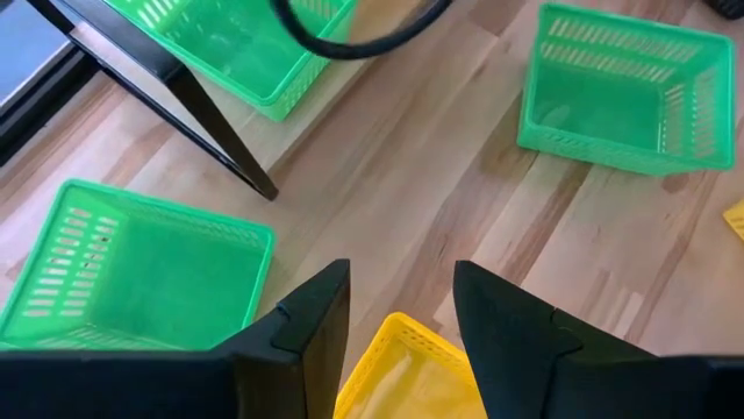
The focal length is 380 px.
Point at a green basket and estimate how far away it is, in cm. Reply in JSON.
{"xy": [629, 100], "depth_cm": 33.7}
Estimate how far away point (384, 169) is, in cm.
32.0
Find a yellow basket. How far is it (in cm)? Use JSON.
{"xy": [412, 380], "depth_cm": 28.1}
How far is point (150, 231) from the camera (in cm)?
30.0
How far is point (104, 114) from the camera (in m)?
0.33
